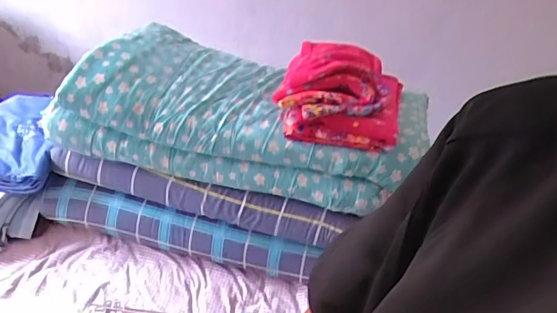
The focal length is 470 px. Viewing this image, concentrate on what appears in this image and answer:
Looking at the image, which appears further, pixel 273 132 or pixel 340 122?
pixel 273 132

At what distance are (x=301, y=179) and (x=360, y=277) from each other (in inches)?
31.86

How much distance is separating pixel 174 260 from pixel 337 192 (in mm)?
539

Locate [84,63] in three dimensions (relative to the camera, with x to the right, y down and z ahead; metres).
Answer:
(-0.477, -0.230, 1.152)

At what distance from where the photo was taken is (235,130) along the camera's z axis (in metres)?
1.11

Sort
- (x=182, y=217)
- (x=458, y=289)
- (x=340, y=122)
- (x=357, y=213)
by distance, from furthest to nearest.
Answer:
(x=182, y=217) > (x=357, y=213) > (x=340, y=122) > (x=458, y=289)

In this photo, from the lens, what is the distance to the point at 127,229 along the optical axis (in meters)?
1.35

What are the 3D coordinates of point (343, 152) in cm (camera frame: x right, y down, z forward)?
(14.7, -0.9, 106.3)

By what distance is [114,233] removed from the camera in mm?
1361

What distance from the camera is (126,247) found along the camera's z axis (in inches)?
53.78

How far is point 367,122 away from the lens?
104.2cm

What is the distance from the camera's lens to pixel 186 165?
118.6 cm

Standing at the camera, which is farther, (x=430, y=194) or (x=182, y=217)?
(x=182, y=217)

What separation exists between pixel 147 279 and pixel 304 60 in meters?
0.73

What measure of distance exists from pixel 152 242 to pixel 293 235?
0.42 m

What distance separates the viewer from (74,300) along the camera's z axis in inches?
47.03

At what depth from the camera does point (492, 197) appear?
229mm

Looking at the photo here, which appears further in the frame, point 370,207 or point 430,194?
point 370,207

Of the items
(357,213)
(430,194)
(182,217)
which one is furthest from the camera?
(182,217)

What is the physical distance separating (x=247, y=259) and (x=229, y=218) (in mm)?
135

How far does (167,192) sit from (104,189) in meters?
0.21

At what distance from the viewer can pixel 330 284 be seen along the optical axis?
357 mm

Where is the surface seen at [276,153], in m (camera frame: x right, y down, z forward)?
(-0.005, -0.007, 1.115)
